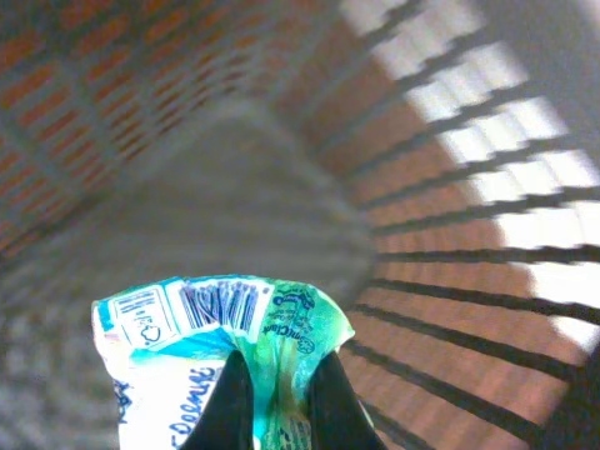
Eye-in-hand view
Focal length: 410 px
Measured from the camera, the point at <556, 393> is 200 mm away.
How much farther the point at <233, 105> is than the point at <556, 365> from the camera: 179 mm.
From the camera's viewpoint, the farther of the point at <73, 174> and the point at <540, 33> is the point at <73, 174>.
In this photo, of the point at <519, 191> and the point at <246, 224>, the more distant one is the point at <246, 224>.
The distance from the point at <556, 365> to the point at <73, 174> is 328 mm.
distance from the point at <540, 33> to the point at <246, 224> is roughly 274 mm
